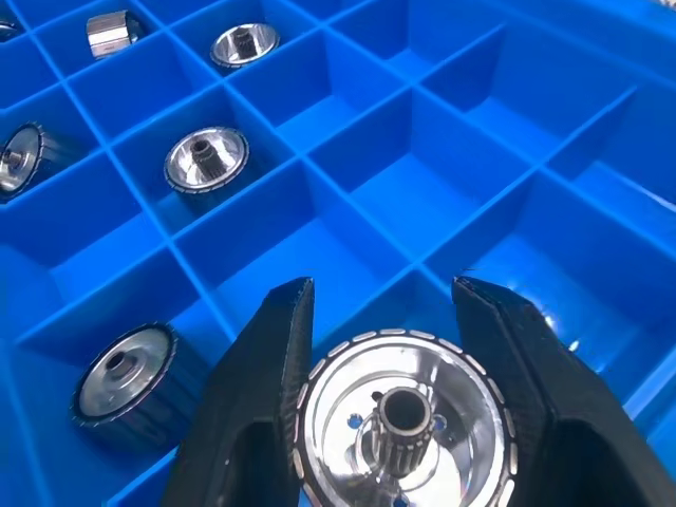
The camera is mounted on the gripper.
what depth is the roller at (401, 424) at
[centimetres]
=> roughly 6.8 cm
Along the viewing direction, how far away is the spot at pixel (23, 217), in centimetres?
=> roughly 15.2 cm
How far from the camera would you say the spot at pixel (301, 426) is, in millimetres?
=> roughly 72 mm
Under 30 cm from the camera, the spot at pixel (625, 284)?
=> yes
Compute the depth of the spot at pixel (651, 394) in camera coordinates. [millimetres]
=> roughly 81 mm
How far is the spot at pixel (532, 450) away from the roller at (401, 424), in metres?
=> roughly 0.021 m
